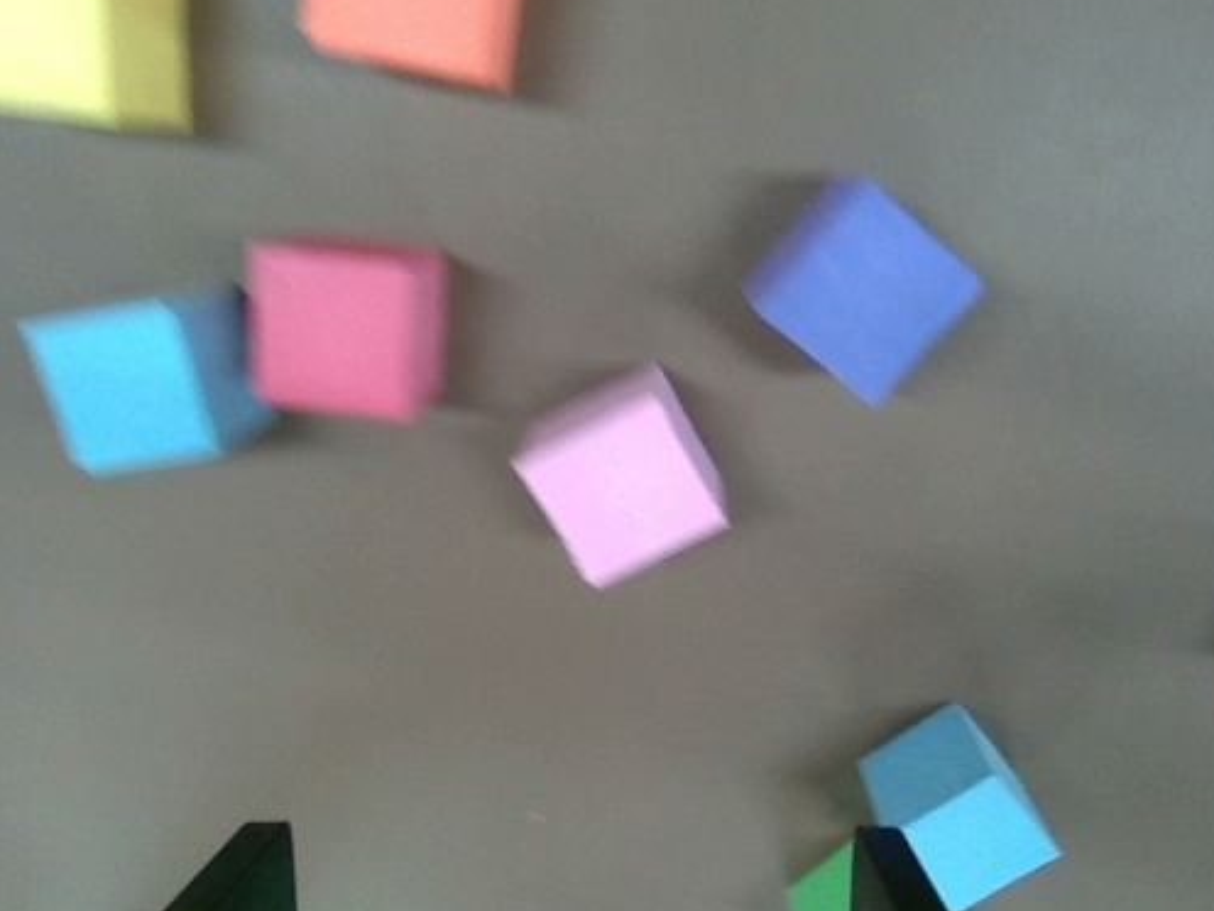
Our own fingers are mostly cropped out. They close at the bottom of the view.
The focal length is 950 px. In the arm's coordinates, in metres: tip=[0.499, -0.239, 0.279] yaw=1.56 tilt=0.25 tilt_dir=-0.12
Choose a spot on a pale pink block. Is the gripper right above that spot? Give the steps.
Pale pink block: pixel (615, 466)
Going straight down, the gripper lands at: (620, 484)
Offset right in the picture ≈ -0.001 m
Offset up in the picture ≈ 0.007 m
Picture right, in the arm's axes = (cos(yaw), sin(yaw)) = (cos(1.56), sin(1.56)) = (0.011, 1.000)
Picture up, in the arm's axes = (-sin(yaw), cos(yaw)) = (-1.000, 0.011)
Move = offset right × picture right + offset up × picture up = -0.001 × (0.011, 1.000) + 0.007 × (-1.000, 0.011) = (-0.007, -0.001) m
New position = tip + move = (0.499, -0.239) + (-0.007, -0.001) = (0.492, -0.240) m
Length of the move = √((-0.007)² + (-0.001)²) = 0.007 m
Lined up (within 0.02 m)? 0.007 < 0.02, so yes
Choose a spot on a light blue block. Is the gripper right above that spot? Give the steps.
Light blue block: pixel (943, 784)
Going straight down, the gripper lands at: (620, 484)
Offset right in the picture ≈ 0.148 m
Offset up in the picture ≈ -0.154 m
Picture right, in the arm's axes = (cos(yaw), sin(yaw)) = (cos(1.56), sin(1.56)) = (0.011, 1.000)
Picture up, in the arm's axes = (-sin(yaw), cos(yaw)) = (-1.000, 0.011)
Move = offset right × picture right + offset up × picture up = 0.148 × (0.011, 1.000) + (-0.154) × (-1.000, 0.011) = (0.156, 0.146) m
New position = tip + move = (0.499, -0.239) + (0.156, 0.146) = (0.655, -0.093) m
Length of the move = √(0.156² + 0.146²) = 0.214 m
Lined up (within 0.02 m)? 0.214 ≥ 0.02, so no
